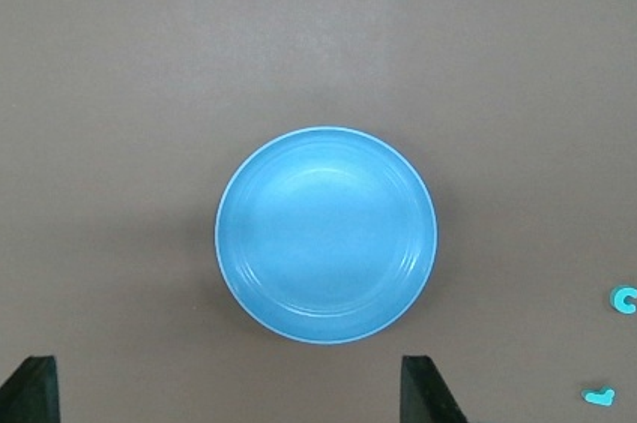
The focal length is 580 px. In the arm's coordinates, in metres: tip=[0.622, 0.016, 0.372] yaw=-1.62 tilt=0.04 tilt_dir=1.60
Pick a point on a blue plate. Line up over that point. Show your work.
Blue plate: at (325, 218)
Going straight down, the gripper lands at: (274, 179)
Error right in the picture ≈ 0.046 m
Error up in the picture ≈ -0.038 m
Picture right, in the arm's axes = (cos(yaw), sin(yaw)) = (cos(-1.62), sin(-1.62)) = (-0.049, -0.999)
Picture up, in the arm's axes = (-sin(yaw), cos(yaw)) = (0.999, -0.049)
Move = error right · picture right + error up · picture up = 0.046 · (-0.049, -0.999) + (-0.038) · (0.999, -0.049) = (-0.040, -0.044) m
Target = tip + move = (0.622, 0.016) + (-0.040, -0.044) = (0.582, -0.028) m
Length of the move = √((-0.040)² + (-0.044)²) = 0.059 m
Lined up before moving (within 0.02 m)? 0.059 ≥ 0.02, so no
